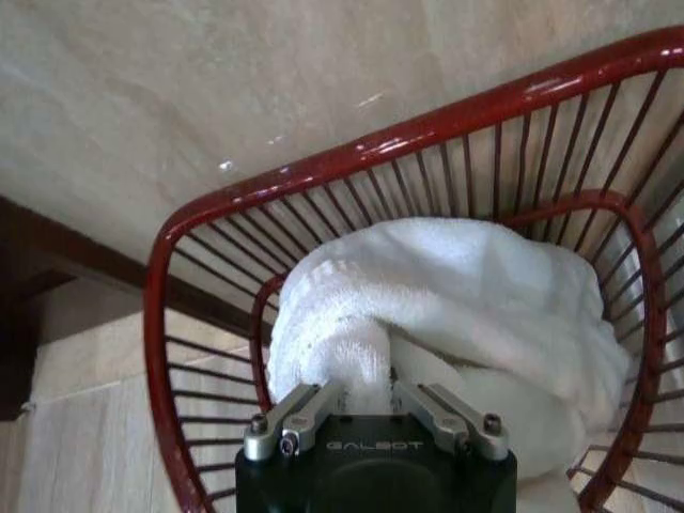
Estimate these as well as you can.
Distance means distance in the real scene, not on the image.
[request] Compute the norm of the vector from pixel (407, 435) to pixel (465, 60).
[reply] Roughly 17.2 cm in a straight line.
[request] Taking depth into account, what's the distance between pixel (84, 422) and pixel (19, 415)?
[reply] 24.2 cm
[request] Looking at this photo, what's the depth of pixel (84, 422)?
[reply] Maybe 91.0 cm.
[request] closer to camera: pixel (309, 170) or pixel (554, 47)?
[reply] pixel (554, 47)
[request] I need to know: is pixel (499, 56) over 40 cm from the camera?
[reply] No.
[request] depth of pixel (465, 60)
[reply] Pixel (465, 60) sits about 21.4 cm away.
